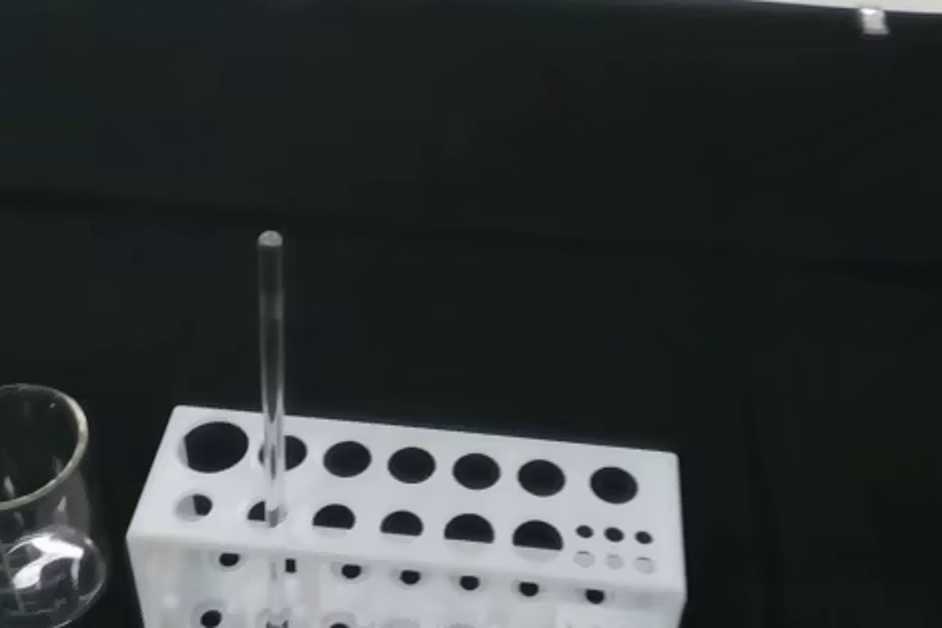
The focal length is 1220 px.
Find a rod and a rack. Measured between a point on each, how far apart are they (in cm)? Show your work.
Rod: at (269, 372), depth ≈ 45.0 cm
Rack: at (415, 550), depth ≈ 50.0 cm
Difference in the image plane ≈ 9.5 cm
Depth difference = 50.0 − 45.0 = 5.0 cm
Straight-line distance = √(difference in the image plane² + depth difference²) = √(9.5² + 5.0²) = 10.7 cm
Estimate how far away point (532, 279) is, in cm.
76.1
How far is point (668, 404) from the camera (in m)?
0.69
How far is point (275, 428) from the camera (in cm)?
47.1
